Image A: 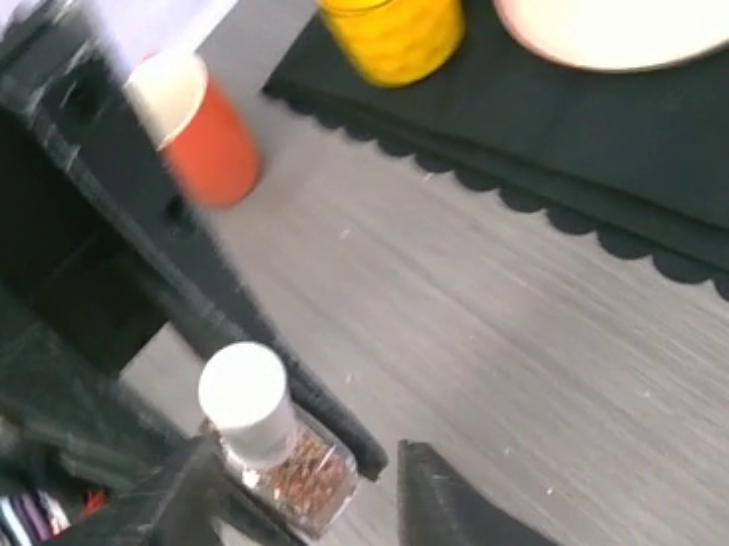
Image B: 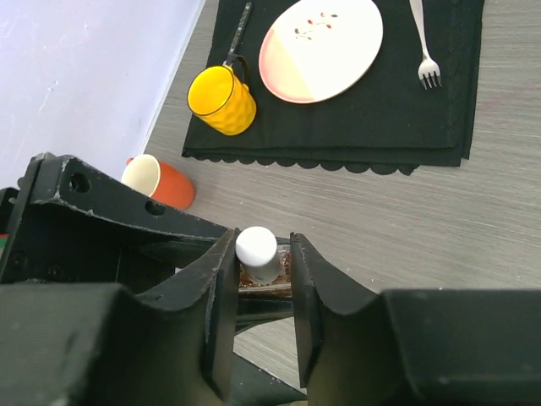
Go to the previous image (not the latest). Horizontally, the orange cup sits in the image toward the left.
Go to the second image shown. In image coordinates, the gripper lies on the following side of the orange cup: right.
